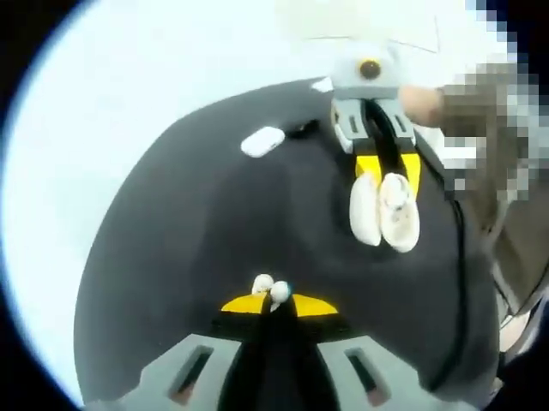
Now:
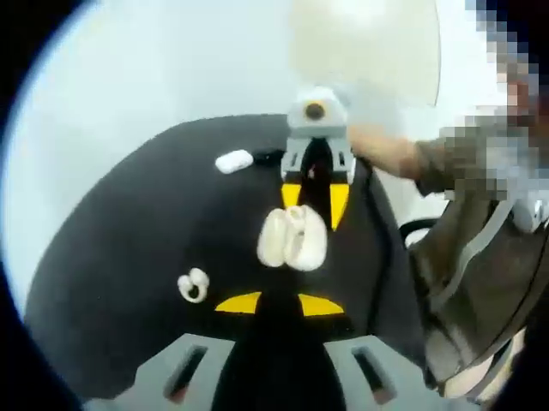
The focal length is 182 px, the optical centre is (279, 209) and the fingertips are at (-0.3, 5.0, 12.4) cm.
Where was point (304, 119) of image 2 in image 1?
[358, 78]
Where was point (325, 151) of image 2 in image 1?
[379, 115]
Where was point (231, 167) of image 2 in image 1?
[261, 148]
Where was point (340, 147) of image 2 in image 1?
[395, 110]
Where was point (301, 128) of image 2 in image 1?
[353, 89]
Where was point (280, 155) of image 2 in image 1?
[318, 123]
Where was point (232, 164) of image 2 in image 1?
[261, 145]
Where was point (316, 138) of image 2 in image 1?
[366, 100]
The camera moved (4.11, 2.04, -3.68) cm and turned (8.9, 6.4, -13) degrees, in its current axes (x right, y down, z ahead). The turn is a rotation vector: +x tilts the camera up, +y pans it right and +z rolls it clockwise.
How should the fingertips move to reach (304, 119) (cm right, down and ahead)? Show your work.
Match in image 1: (358, 78)
Lens distortion: too large to triangulate
Depth by eye ≈ 20.3 cm
Right of the camera ≈ 3.2 cm
Down from the camera ≈ -11.1 cm
Offset = (right, down, depth) - fingertips = (3.2, -11.1, 20.3) - (-0.3, 5.0, 12.4) = (3.5, -16.1, 7.9) cm
If I closed now, would that point be between the fingertips? no
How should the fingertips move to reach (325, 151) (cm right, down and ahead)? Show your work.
Match in image 1: (379, 115)
Lens distortion: too large to triangulate
Depth by eye ≈ 23.9 cm
Right of the camera ≈ 6.5 cm
Down from the camera ≈ -8.1 cm
Offset = (right, down, depth) - fingertips = (6.5, -8.1, 23.9) - (-0.3, 5.0, 12.4) = (6.8, -13.1, 11.5) cm
If I closed now, would that point be between the fingertips? no
